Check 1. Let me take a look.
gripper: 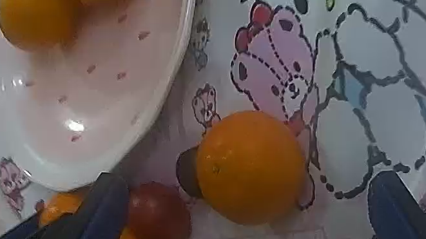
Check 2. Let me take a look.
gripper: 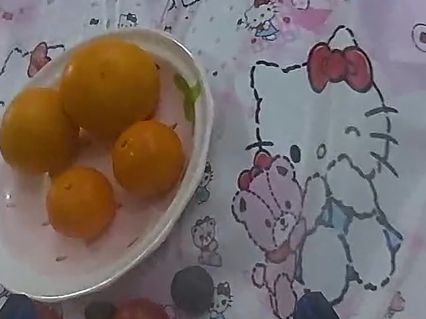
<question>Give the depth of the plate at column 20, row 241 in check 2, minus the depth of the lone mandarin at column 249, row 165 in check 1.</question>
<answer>14.6 centimeters</answer>
